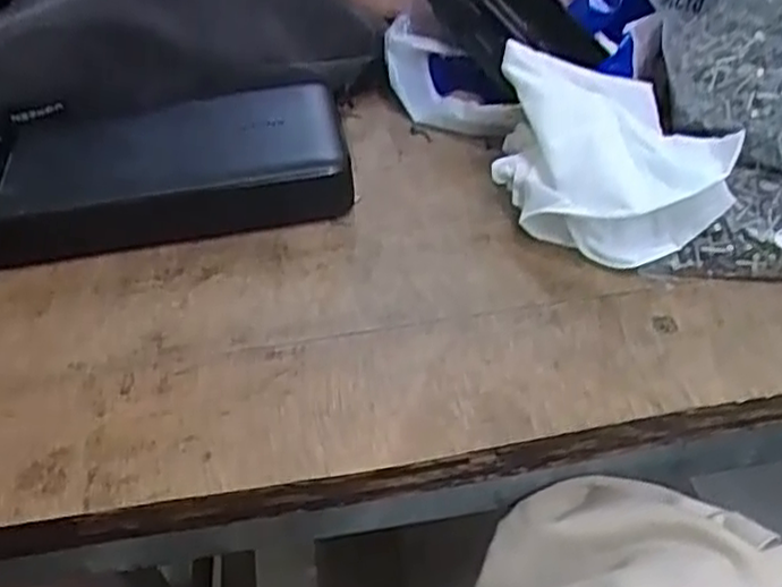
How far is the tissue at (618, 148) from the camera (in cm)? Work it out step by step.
Edges: (507, 137), (733, 204)
True size ≈ 8.3 cm
Apparent size = sqrt((733 - 507)^2 + (204 - 137)^2) = 236 px
Focal length ≈ 820 px
Depth = focal length * true size / apparent size = 820 * 8.3 / 236 = 28.8 cm
